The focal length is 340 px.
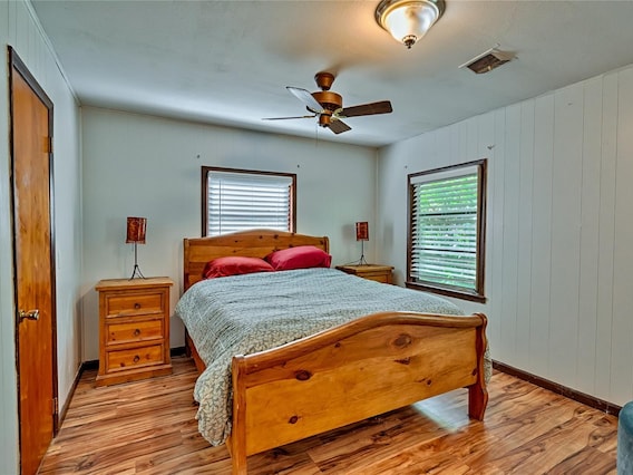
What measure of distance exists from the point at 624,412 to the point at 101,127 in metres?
4.42

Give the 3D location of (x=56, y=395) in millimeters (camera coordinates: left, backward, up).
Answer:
(1668, -2300, -1014)

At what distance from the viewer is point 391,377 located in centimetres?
207

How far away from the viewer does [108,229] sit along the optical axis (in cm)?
349

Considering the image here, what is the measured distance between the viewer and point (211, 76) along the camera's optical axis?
2.65 m

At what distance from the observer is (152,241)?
144 inches

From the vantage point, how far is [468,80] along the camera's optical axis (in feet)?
8.55

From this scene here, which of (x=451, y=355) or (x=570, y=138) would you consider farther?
(x=570, y=138)

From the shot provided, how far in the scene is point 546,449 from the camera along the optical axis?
6.73ft

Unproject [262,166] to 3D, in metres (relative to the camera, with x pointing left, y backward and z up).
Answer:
(0.64, -4.18, 0.85)

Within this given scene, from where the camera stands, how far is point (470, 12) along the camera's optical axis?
1.75 meters

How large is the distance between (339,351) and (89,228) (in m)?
2.85

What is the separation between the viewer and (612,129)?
243 cm

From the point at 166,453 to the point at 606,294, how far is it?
3.20 meters

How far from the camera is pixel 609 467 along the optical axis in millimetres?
1887

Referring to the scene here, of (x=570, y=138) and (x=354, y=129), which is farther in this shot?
(x=354, y=129)

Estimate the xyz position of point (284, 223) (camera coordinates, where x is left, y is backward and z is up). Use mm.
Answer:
(393, -4383, 177)

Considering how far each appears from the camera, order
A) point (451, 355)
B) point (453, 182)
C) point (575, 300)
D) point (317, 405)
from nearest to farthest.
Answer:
point (317, 405) → point (451, 355) → point (575, 300) → point (453, 182)

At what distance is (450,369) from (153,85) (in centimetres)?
310

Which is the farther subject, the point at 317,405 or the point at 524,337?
the point at 524,337

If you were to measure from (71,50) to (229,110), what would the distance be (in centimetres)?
133

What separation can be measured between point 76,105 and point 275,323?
2.86m

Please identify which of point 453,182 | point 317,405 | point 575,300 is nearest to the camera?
point 317,405
